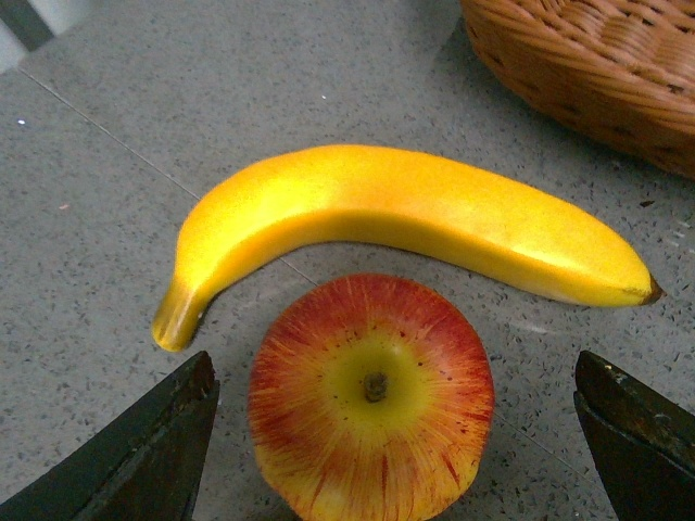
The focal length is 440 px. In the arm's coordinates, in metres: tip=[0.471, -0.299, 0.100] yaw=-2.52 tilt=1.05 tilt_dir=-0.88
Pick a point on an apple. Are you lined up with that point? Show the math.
Apple: pixel (371, 396)
Going straight down, the gripper lands at: (385, 369)
Error right in the image ≈ -0.003 m
Error up in the image ≈ -0.006 m
Image right, in the arm's axes = (cos(yaw), sin(yaw)) = (cos(-2.52), sin(-2.52)) = (-0.813, -0.582)
Image up, in the arm's axes = (-sin(yaw), cos(yaw)) = (0.582, -0.813)
Move = error right × image right + error up × image up = -0.003 × (-0.813, -0.582) + (-0.006) × (0.582, -0.813) = (-0.001, 0.007) m
Target = tip + move = (0.471, -0.299) + (-0.001, 0.007) = (0.470, -0.292) m
Distance to move = √((-0.001)² + 0.007²) = 0.007 m
Lined up (within 0.02 m)? 0.007 < 0.02, so yes
